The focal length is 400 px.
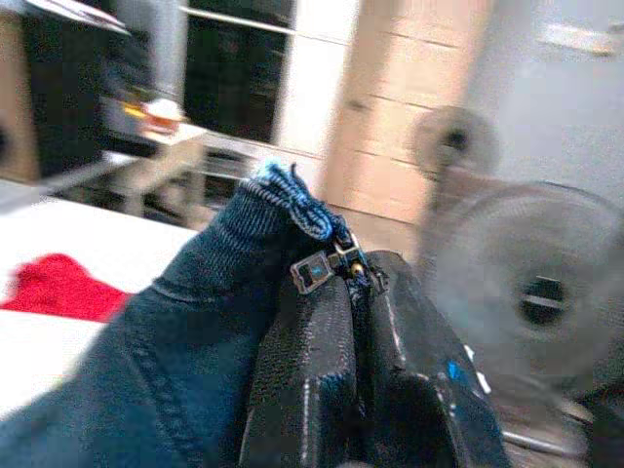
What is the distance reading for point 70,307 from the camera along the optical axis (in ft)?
1.762

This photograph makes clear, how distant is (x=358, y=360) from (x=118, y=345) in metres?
0.053

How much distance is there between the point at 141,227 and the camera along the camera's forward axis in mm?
844

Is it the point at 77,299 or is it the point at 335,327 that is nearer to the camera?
the point at 335,327

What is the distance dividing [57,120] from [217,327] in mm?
986

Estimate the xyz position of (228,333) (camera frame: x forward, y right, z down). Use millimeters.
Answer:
(88, -19, 22)

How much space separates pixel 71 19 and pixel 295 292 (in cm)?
105.2

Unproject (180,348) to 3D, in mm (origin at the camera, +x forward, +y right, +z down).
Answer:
(86, -29, 25)

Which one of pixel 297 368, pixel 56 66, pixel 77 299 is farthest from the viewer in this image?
pixel 56 66

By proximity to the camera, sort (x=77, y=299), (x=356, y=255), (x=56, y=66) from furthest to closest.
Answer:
1. (x=56, y=66)
2. (x=77, y=299)
3. (x=356, y=255)

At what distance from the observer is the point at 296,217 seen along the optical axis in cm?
8.2

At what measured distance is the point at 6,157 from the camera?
847 mm

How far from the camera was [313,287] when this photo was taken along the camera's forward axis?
74 mm

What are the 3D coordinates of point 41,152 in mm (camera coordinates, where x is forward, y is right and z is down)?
(855, -597, -182)

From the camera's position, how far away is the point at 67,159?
0.891m

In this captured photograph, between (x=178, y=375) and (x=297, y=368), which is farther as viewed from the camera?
(x=178, y=375)

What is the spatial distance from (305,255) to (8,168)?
3.371 ft

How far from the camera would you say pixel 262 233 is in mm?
84

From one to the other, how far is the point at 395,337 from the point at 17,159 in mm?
1038

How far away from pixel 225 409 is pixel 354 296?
0.038 metres

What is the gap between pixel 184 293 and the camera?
0.085m

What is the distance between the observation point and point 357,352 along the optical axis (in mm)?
72

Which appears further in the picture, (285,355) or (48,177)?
(48,177)
